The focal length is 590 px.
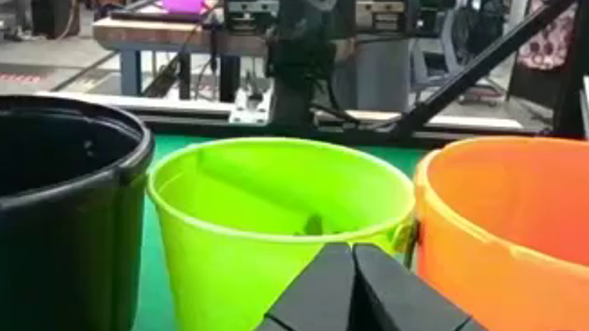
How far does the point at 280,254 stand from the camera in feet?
0.861

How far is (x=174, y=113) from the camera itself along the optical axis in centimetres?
81.4

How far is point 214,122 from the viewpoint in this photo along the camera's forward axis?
30.31 inches

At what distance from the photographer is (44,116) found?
38.0cm

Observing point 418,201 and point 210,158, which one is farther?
point 210,158

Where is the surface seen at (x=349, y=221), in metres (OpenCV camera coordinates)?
(0.036, 0.037, 0.386)

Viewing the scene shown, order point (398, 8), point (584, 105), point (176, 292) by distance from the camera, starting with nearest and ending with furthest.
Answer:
point (176, 292) < point (398, 8) < point (584, 105)

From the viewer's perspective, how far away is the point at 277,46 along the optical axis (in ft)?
2.402

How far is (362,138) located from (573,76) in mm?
282

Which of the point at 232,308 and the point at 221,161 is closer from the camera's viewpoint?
the point at 232,308

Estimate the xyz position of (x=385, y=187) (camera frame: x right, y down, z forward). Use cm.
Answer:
(5.5, 1.3, 35.0)

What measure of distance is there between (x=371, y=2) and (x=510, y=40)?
0.771ft

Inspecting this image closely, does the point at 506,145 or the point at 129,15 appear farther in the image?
the point at 129,15

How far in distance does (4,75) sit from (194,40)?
3374mm

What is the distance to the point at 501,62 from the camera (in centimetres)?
73.6

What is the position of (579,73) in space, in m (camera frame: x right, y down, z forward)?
(0.364, -0.118, 0.741)

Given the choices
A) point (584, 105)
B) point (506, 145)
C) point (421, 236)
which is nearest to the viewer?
point (421, 236)

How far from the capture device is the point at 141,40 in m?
1.754

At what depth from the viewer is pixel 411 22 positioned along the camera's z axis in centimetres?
59.6

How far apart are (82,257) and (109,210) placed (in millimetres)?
25

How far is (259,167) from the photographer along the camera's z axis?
15.54 inches

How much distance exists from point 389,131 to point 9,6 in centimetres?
590.4

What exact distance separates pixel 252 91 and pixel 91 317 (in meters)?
0.652
